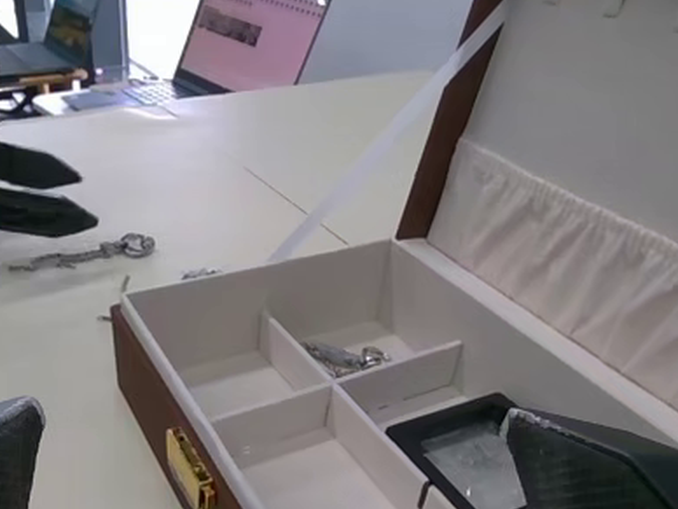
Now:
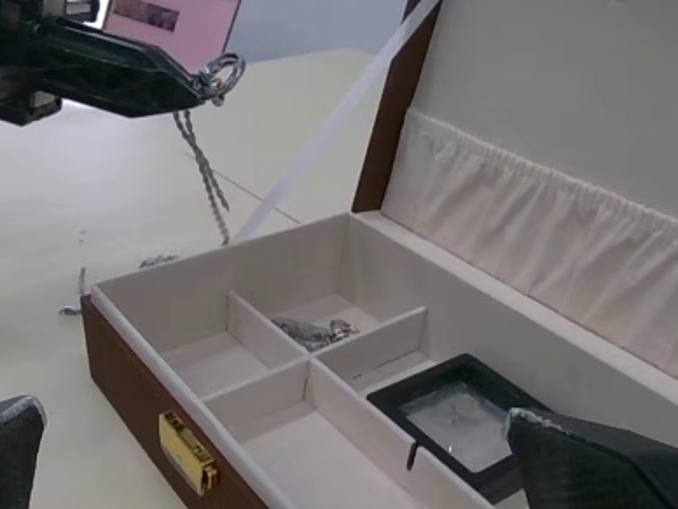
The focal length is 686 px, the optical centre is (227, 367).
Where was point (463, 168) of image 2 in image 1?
[511, 201]
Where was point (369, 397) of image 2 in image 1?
[388, 430]
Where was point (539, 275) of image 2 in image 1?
[581, 318]
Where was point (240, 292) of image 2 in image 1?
[273, 312]
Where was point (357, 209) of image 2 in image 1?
[401, 236]
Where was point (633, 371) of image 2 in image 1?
[671, 428]
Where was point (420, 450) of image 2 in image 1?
[431, 490]
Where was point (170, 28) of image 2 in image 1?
[252, 43]
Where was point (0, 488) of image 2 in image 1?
on the gripper
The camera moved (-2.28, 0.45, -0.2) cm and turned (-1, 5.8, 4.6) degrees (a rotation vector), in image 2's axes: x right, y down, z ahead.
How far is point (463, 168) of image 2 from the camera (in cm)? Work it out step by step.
In image 1: (511, 201)
Lens distortion: small
Without the rotation = (511, 201) rotated by (1, -5.8, -4.6) degrees = (420, 175)
Parallax in x = 420 - 463 = -43 px
Pixels from centre = 420 - 227 = 193 px
Depth = (focal length × move right - pixels from centre × move ahead) / parallax = (686 × (-2.28) - 193 × (-0.2)) / (-43) = (-1564.08 - (-38.6)) / (-43) = -1525.48 / (-43) = 35.5 cm
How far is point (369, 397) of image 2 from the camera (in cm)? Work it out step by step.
In image 1: (388, 430)
Lens distortion: small
Without the rotation = (388, 430) rotated by (1, -5.8, -4.6) degrees = (320, 407)
Parallax in x = 320 - 369 = -49 px
Pixels from centre = 320 - 227 = 93 px
Depth = (focal length × move right - pixels from centre × move ahead) / parallax = (686 × (-2.28) - 93 × (-0.2)) / (-49) = (-1564.08 - (-18.6)) / (-49) = -1545.48 / (-49) = 31.5 cm
